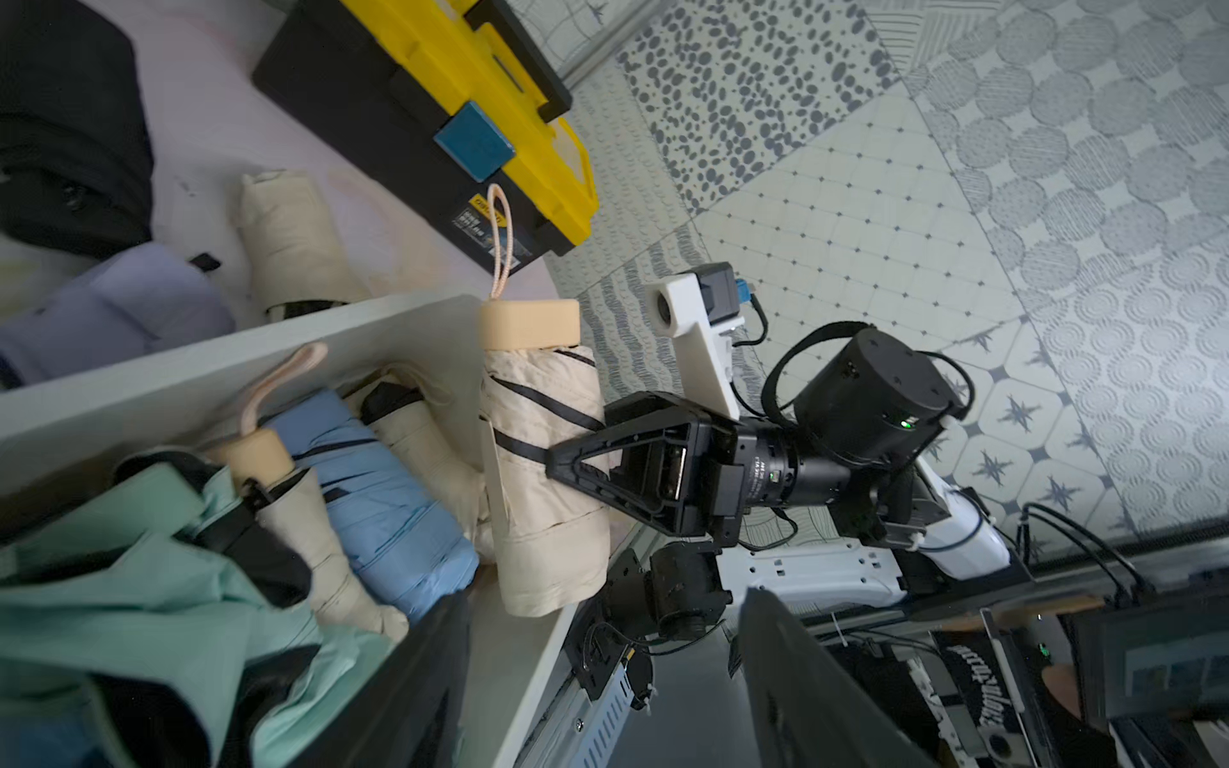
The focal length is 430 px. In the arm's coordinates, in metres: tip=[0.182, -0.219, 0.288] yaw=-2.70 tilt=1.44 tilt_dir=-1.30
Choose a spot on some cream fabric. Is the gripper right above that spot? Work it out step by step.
Cream fabric: pixel (296, 516)
Spot straight below the gripper: (293, 734)
Gap right in the image ~ -0.028 m
Gap up in the image ~ 0.081 m
Image right, in the arm's axes = (cos(yaw), sin(yaw)) = (cos(-2.70), sin(-2.70)) = (-0.904, -0.427)
Image up, in the arm's axes = (-sin(yaw), cos(yaw)) = (0.427, -0.904)
Move = gap right * image right + gap up * image up = -0.028 * (-0.904, -0.427) + 0.081 * (0.427, -0.904) = (0.060, -0.061) m
Target = tip + move = (0.182, -0.219) + (0.060, -0.061) = (0.242, -0.280) m
Distance to move = sqrt(0.060**2 + (-0.061)**2) = 0.086 m
Lined up (within 0.02 m)? 0.086 >= 0.02, so no
